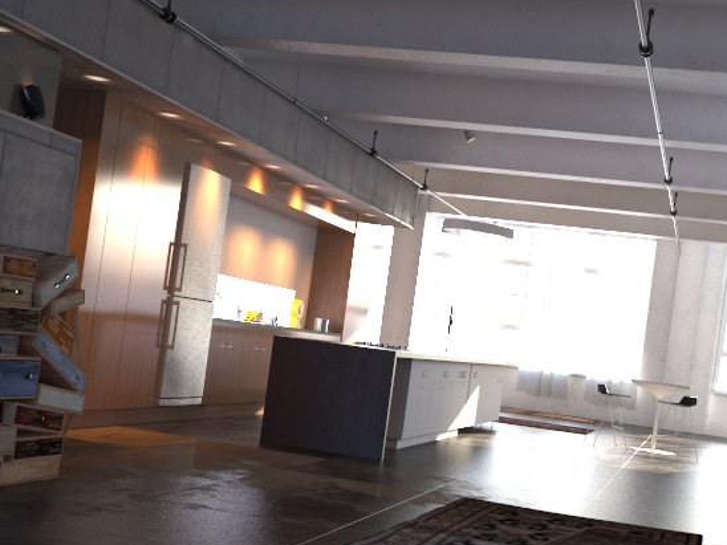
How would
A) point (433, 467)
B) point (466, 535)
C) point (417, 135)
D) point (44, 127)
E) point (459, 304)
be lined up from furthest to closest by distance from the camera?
point (459, 304) → point (417, 135) → point (433, 467) → point (44, 127) → point (466, 535)

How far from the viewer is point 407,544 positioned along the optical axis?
6005 millimetres

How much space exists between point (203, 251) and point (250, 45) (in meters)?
2.06

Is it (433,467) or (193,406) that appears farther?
(193,406)

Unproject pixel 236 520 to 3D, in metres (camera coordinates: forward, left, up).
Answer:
(6.21, 0.67, -1.32)

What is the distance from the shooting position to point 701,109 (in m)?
12.0

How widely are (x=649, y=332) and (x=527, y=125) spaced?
11561 millimetres

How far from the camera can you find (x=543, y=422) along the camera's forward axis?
1962 centimetres

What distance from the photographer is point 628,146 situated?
49.3 ft

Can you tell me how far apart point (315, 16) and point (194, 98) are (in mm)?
1249

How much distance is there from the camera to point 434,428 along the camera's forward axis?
41.6 ft

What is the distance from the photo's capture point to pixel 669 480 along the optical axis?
1168 centimetres

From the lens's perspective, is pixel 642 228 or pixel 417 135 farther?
pixel 642 228

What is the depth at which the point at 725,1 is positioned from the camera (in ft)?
29.6

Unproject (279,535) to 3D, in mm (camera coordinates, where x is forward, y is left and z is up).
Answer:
(5931, 426, -1333)

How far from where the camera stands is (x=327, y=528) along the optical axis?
630 cm

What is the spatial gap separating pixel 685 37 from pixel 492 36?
60.7 inches

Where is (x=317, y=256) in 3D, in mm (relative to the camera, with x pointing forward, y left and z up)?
(16362, 627, 215)

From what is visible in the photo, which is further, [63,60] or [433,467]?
[433,467]

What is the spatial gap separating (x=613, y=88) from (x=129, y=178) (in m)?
5.20

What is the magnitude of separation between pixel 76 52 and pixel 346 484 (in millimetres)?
3503

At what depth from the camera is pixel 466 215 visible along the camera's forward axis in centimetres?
2021

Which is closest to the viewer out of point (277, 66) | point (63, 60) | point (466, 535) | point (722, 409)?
point (466, 535)
